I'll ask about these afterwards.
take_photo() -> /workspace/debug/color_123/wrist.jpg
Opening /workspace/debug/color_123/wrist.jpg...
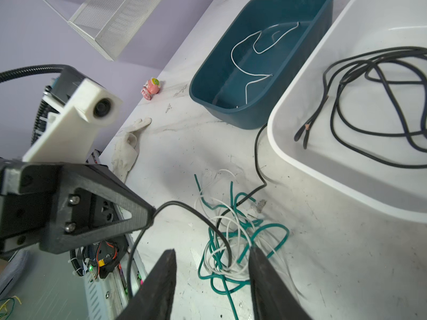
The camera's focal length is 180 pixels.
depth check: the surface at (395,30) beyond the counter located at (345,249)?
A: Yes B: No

A

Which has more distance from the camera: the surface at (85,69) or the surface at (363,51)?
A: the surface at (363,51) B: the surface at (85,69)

B

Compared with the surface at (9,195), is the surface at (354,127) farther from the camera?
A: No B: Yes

B

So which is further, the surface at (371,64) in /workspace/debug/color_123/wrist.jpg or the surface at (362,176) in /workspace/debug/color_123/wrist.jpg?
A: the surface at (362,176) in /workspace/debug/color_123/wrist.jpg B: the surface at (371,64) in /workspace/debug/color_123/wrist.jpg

B

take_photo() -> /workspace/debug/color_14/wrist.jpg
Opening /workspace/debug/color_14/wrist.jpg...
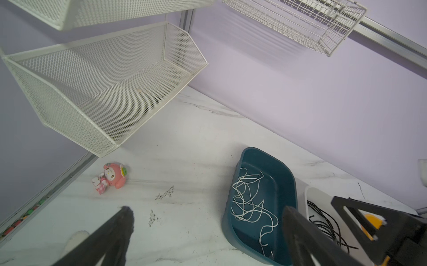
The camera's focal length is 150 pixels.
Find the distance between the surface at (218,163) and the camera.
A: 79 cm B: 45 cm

B

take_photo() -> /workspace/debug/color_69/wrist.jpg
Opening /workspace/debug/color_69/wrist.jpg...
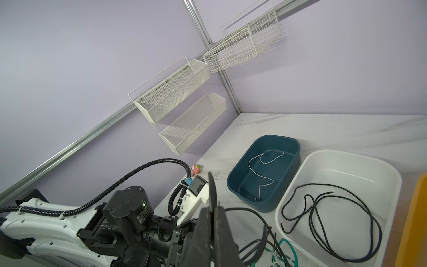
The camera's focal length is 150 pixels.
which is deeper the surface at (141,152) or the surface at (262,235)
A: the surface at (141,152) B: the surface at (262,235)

A

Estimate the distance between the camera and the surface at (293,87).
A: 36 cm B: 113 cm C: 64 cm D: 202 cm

C

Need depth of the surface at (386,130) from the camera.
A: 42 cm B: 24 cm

A

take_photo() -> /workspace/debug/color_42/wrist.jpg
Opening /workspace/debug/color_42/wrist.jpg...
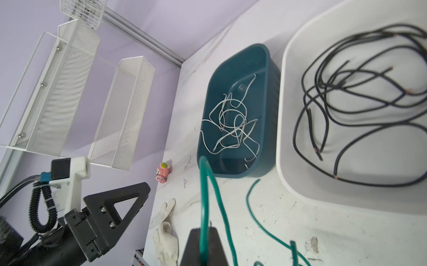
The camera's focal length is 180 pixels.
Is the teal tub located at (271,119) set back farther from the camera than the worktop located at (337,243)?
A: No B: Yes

B

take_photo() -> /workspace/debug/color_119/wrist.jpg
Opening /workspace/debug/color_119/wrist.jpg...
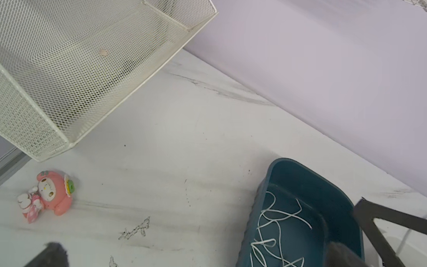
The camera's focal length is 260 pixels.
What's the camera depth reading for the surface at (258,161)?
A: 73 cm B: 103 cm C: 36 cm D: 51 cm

D

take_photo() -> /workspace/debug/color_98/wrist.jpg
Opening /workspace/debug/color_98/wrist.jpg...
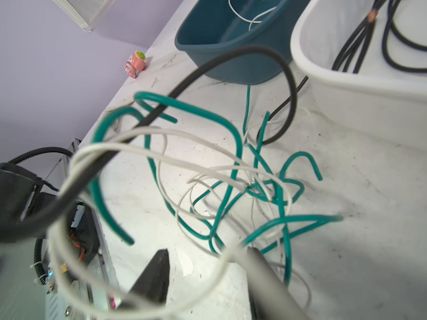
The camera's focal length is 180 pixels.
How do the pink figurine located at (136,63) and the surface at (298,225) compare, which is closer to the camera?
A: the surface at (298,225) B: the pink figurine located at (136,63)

A

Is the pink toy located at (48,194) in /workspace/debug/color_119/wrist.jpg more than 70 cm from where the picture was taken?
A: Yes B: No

B

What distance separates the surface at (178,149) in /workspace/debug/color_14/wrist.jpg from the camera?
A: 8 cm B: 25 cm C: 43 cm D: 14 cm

C

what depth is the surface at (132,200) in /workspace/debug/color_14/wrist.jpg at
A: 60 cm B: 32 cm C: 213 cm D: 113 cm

B

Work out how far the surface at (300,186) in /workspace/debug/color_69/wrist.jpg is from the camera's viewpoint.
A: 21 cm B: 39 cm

B

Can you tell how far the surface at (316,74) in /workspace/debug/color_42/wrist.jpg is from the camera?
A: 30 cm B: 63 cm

A

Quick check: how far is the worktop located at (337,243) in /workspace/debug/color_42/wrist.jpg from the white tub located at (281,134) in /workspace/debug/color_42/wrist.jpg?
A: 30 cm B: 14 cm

B

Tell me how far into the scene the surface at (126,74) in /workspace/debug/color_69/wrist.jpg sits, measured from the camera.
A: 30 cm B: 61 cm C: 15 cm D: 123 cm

B

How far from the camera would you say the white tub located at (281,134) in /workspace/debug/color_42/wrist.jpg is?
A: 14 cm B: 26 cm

B

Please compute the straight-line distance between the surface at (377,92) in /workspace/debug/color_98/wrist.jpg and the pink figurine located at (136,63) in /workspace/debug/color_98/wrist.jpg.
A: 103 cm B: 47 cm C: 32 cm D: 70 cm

B

